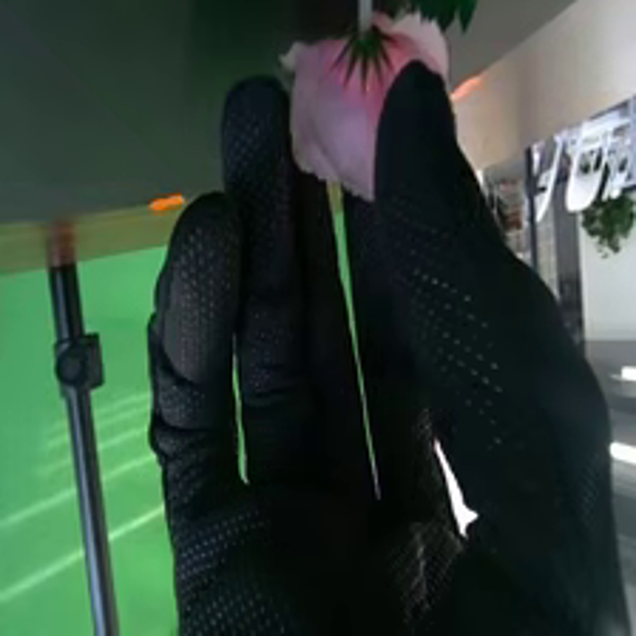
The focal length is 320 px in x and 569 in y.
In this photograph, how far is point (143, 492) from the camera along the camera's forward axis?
1.02 metres

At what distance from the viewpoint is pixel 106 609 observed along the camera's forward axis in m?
0.31

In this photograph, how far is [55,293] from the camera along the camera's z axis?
29.7cm

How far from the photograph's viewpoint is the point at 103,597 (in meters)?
0.31

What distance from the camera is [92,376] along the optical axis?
1.029 ft

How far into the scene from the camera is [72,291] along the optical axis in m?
0.30

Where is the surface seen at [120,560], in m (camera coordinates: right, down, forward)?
(-0.616, 0.424, 0.977)

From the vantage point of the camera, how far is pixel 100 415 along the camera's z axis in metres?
0.97

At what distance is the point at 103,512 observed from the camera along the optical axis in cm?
31.5

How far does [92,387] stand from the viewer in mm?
320
